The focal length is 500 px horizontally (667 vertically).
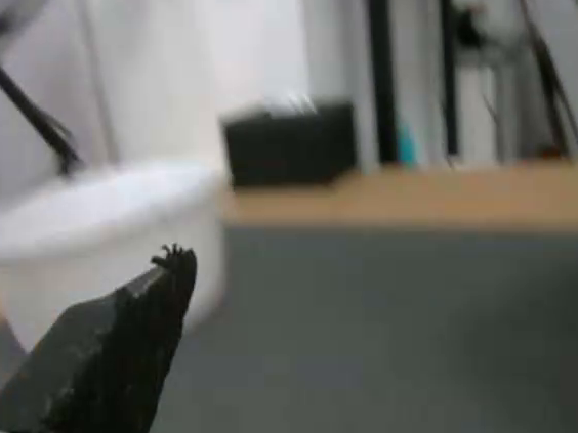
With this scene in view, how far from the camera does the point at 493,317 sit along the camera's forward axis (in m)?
0.385

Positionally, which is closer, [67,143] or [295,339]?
[295,339]

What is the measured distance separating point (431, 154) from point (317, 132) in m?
0.737

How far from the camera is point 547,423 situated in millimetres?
273

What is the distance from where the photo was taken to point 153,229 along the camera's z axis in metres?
0.429

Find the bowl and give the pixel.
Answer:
[96,225]

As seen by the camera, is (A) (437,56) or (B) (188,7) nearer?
(B) (188,7)

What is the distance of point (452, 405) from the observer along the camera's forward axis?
12.08 inches

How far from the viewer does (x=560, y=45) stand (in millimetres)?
2600

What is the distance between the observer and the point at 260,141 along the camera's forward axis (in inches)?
33.55

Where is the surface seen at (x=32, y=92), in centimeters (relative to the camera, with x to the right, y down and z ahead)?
(-56.0, -20.3, 121.6)

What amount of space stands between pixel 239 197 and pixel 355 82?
35.1 centimetres

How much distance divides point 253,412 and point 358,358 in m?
0.084

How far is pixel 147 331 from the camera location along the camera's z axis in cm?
10.6

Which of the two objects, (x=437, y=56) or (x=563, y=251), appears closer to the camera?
(x=563, y=251)

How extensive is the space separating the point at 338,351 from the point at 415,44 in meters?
1.052

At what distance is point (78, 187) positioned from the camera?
60.5cm

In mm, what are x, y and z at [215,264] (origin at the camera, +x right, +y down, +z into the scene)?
(-70, 36, 506)
